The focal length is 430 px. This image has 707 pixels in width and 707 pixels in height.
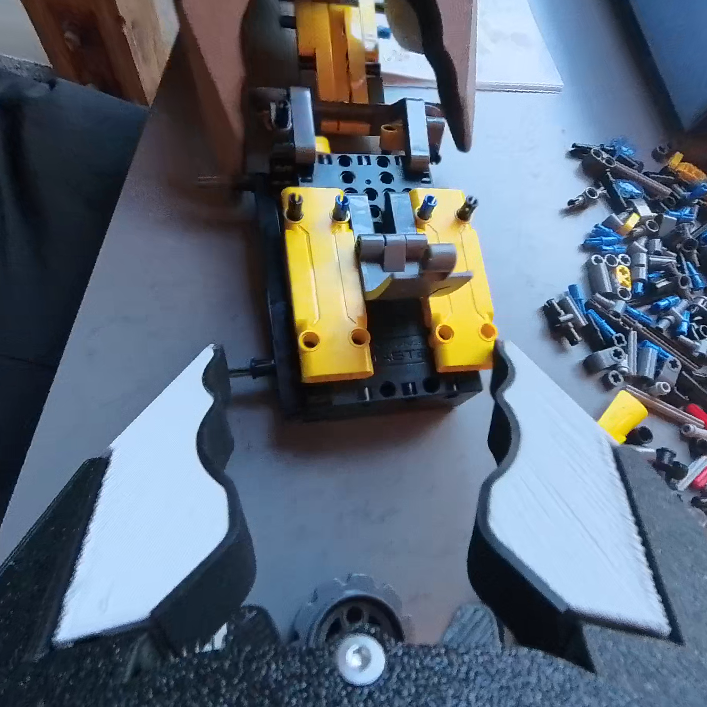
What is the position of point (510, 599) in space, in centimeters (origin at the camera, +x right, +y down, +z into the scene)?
(2.6, 4.0, 6.5)

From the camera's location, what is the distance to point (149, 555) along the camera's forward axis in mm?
66

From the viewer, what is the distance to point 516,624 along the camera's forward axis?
0.216 feet

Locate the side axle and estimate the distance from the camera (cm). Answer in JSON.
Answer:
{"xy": [253, 365], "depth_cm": 15.3}

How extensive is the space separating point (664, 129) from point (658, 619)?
1.024 feet

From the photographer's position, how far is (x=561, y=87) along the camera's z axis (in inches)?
10.50

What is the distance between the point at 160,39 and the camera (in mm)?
1095

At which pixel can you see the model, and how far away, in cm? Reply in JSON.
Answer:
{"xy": [383, 305], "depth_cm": 15.8}

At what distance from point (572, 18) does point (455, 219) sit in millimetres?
236

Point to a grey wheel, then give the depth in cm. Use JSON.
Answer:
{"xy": [353, 615], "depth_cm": 12.9}

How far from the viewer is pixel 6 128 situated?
0.28 metres

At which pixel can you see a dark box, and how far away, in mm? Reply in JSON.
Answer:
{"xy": [681, 2], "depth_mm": 260}

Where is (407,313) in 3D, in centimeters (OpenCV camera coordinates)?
(2.1, -1.3, 15.8)

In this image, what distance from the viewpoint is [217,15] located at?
16.0 centimetres

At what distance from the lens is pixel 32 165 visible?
278 mm

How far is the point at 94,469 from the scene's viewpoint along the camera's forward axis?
0.274ft

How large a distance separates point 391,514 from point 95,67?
1.19 metres
